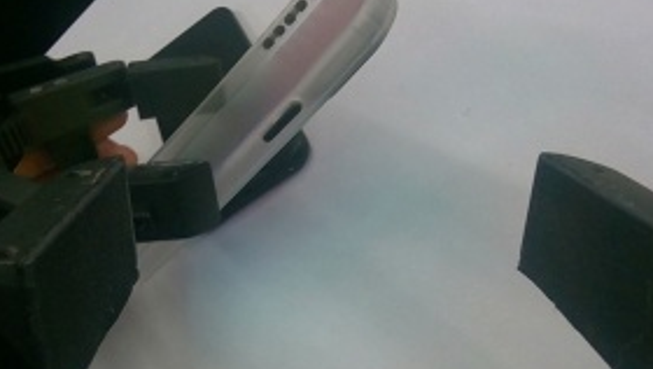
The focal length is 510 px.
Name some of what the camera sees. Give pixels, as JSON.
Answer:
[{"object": "case", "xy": [285, 78]}]

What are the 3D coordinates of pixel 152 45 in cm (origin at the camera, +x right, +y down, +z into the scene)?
(-13.6, -10.8, 38.8)

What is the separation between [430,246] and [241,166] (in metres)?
0.092

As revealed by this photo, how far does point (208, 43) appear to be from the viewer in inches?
13.09

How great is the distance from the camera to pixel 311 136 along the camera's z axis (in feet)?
0.877

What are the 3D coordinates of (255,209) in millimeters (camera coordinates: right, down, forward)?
(-37, 13, 259)

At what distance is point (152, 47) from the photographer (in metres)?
0.385

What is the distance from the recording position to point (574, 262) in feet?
0.286

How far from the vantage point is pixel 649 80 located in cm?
20.7

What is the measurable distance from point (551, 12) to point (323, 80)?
0.156 metres

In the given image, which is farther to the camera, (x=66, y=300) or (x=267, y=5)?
(x=267, y=5)

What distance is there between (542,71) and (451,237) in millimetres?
87

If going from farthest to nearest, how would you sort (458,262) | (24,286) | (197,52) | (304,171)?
(197,52) → (304,171) → (458,262) → (24,286)

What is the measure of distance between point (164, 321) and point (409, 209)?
0.432 ft

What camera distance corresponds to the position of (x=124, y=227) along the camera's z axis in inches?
3.57

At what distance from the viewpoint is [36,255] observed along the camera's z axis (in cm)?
6.2

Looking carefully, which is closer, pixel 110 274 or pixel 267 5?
pixel 110 274

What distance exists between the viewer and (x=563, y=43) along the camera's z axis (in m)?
0.232
